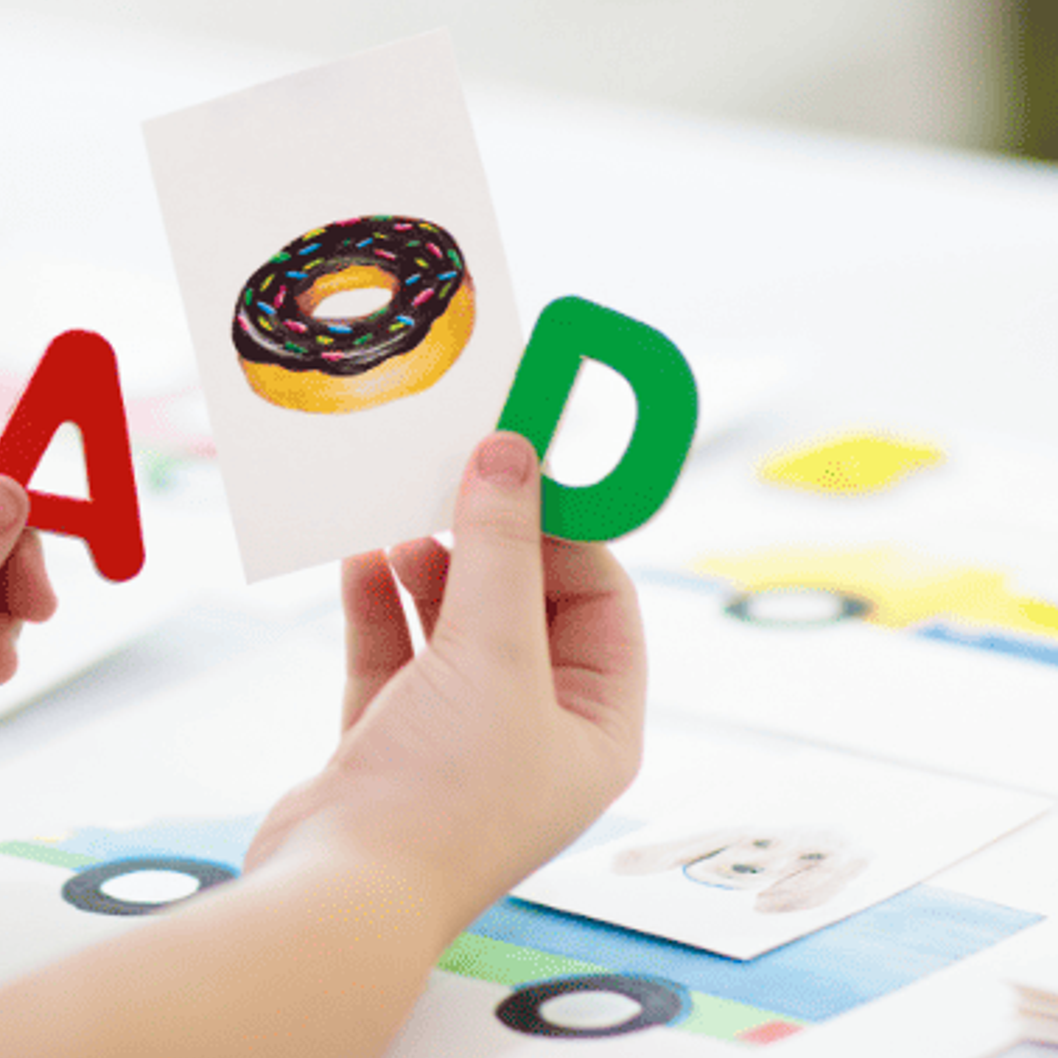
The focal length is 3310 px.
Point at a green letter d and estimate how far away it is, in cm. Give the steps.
Position in the image: (650, 426)
Endpoints: (583, 300), (628, 530)
Size in the image = √((628 - 583)² + (530 - 300)²) = 234 px
Physical size ≈ 4.7 cm
Distance = focal length × physical size / size in the image = 3310 × 4.7 / 234 = 66.5 cm
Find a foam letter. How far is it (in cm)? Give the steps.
Position in the image: (104, 452)
Endpoints: (54, 340), (107, 577)
Size in the image = √((107 - 54)² + (577 - 340)²) = 243 px
Physical size ≈ 5.1 cm
Distance = focal length × physical size / size in the image = 3310 × 5.1 / 243 = 69.5 cm
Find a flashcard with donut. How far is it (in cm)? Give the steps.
Position in the image: (337, 295)
Endpoints: (331, 65), (348, 552)
Size in the image = √((348 - 331)² + (552 - 65)²) = 487 px
Physical size ≈ 10.1 cm
Distance = focal length × physical size / size in the image = 3310 × 10.1 / 487 = 68.6 cm
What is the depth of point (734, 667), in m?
0.753
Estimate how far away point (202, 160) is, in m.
0.685
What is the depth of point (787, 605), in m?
0.784
